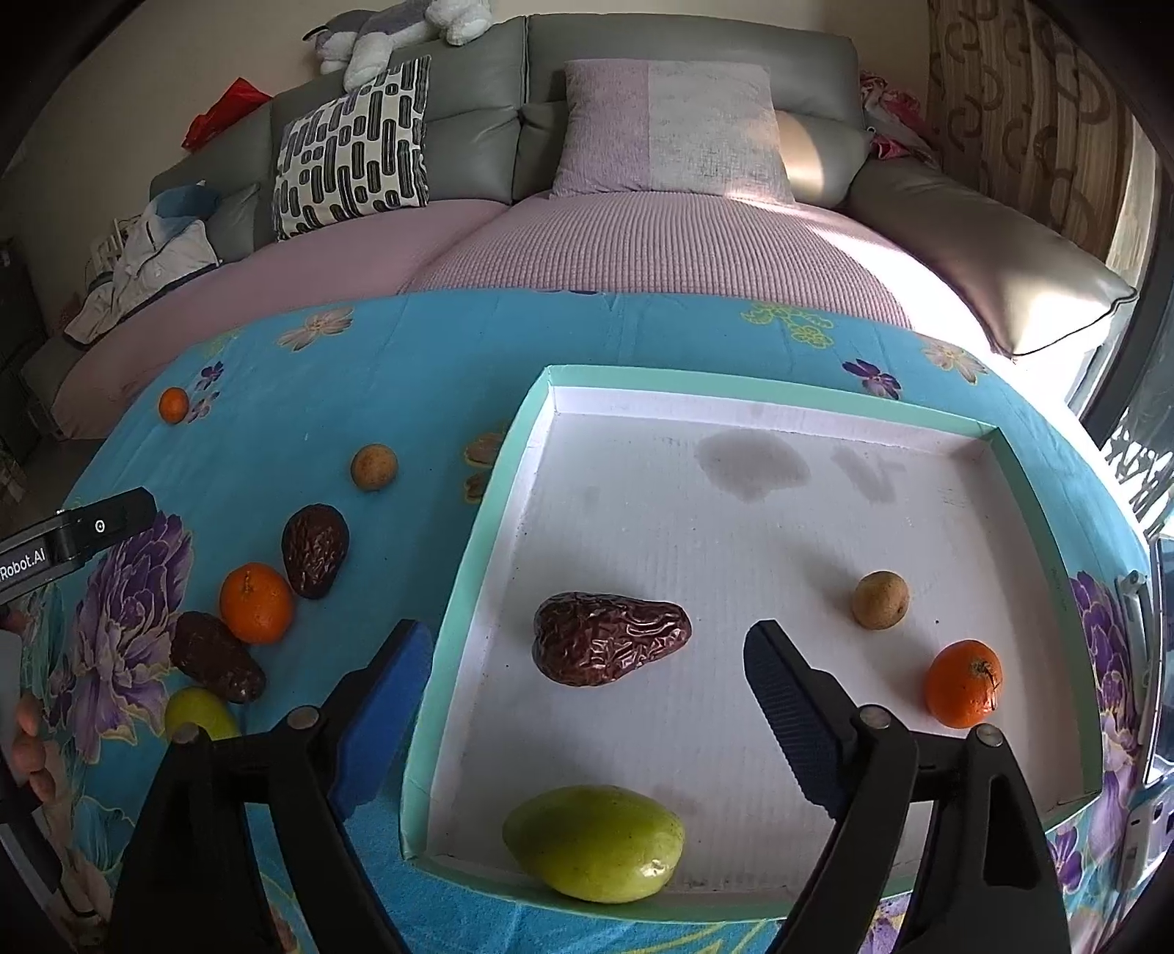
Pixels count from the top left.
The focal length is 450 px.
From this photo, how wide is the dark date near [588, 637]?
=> 30 mm.
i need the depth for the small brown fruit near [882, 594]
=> 149 mm.
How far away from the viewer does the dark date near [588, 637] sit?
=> 139 mm.
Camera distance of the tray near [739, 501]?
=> 206 mm.
